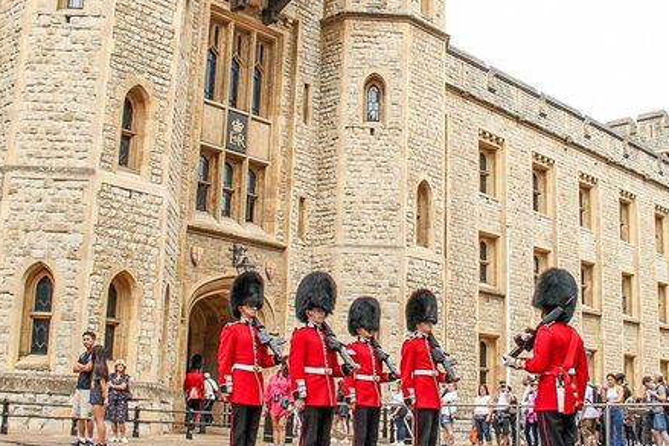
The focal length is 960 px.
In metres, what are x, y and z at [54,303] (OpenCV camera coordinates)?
(-4.31, 1.24, 15.12)

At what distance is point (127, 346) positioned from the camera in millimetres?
15692

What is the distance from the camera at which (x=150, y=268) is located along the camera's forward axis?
15953 mm

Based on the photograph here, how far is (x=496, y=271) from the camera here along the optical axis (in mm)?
25741

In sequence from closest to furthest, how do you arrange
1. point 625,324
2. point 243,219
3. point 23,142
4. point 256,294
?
point 256,294
point 23,142
point 243,219
point 625,324

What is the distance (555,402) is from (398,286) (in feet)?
42.5

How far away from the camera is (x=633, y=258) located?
103ft

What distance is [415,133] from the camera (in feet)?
69.0

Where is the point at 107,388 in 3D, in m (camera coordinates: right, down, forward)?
(-2.88, 2.11, 12.46)

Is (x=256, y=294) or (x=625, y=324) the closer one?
(x=256, y=294)

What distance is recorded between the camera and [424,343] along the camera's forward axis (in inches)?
350

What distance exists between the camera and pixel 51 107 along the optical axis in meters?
15.9

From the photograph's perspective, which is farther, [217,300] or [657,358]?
[657,358]

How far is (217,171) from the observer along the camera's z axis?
19291mm

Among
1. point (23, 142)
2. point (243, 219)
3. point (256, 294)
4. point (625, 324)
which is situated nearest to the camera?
point (256, 294)

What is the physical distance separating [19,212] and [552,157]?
1725 cm

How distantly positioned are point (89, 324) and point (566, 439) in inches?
386

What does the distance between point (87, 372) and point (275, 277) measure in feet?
26.8

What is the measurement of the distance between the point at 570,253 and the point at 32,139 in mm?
17328

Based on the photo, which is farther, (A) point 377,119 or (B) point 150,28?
(A) point 377,119

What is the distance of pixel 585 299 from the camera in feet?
95.8

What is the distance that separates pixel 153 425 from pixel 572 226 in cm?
1641

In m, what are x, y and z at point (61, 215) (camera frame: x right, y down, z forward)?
(-4.28, -0.12, 15.41)
